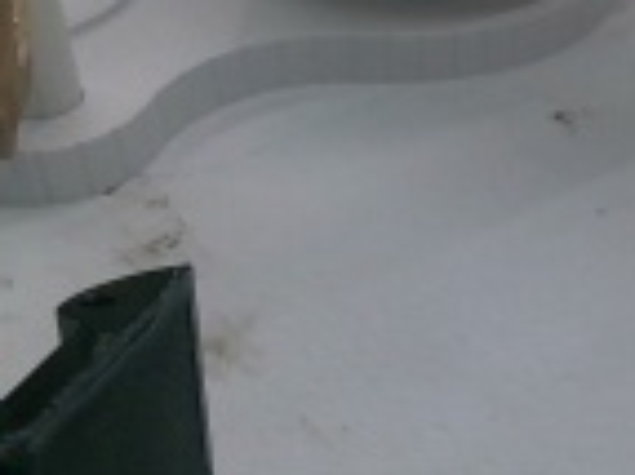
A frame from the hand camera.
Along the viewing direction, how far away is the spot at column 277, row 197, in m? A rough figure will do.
It's roughly 0.26 meters from the lens.
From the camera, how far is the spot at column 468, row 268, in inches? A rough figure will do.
It's about 9 inches away.
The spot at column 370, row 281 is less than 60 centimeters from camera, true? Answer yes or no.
yes
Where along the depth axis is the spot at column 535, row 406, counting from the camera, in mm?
196 millimeters from the camera.
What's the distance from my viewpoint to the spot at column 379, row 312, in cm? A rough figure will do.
Approximately 22 centimeters.
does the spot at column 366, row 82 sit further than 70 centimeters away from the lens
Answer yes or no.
no
